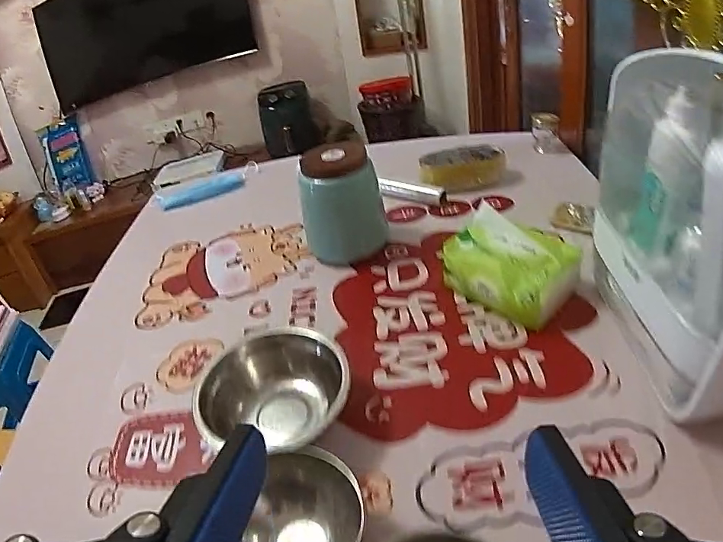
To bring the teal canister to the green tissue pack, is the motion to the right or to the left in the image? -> Right.
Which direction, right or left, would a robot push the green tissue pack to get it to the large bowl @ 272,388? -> Left.
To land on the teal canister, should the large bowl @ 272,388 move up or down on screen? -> Up.
